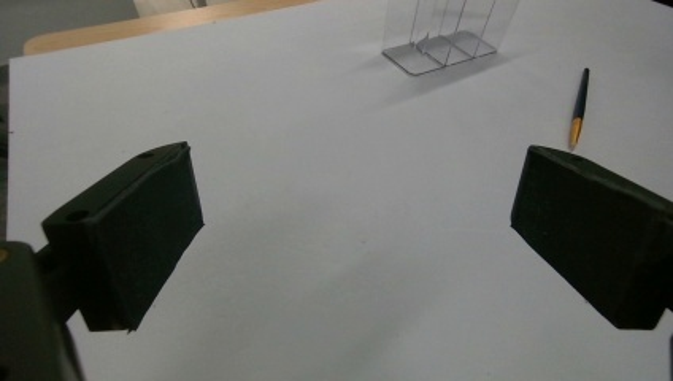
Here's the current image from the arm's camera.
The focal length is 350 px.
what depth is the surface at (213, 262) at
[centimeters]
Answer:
20.5 cm
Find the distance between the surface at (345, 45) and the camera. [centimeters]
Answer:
38.7 cm
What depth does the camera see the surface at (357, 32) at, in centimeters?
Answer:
40.9 cm
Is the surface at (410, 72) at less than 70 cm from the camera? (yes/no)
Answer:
Yes
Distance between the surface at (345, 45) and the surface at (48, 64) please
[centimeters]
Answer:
30.1 cm
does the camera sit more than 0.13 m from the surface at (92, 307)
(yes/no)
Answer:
No
